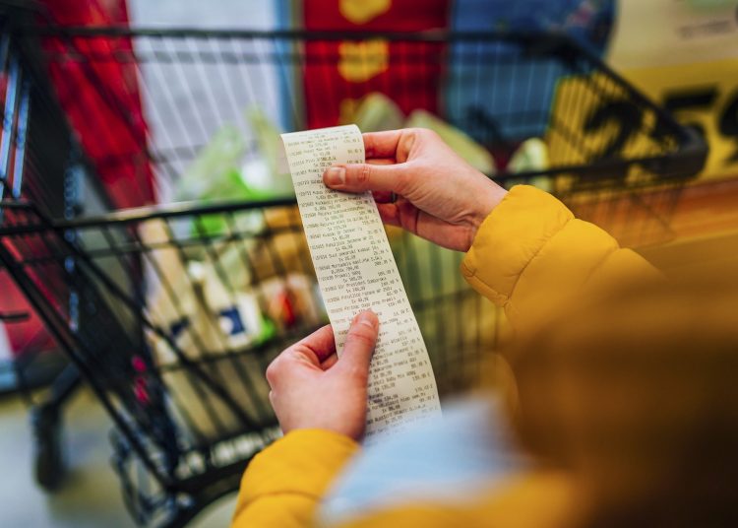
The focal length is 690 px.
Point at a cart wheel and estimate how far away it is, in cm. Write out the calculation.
Position in the image: (47, 447)
Edge pixels: (44, 405), (50, 491)
Span in pixels = sqrt((50 - 44)^2 + (491 - 405)^2) = 86 px
Physical span ≈ 13.8 cm
Depth = focal length * physical span / span in pixels = 690 * 13.8 / 86 = 110.7 cm
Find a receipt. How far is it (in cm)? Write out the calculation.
Position in the image: (361, 276)
Edge pixels: (308, 131), (414, 421)
Span in pixels = sqrt((414 - 308)^2 + (421 - 131)^2) = 309 px
Physical span ≈ 25.4 cm
Depth = focal length * physical span / span in pixels = 690 * 25.4 / 309 = 56.7 cm
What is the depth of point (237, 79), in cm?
146.9
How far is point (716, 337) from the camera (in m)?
0.360
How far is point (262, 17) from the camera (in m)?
1.386
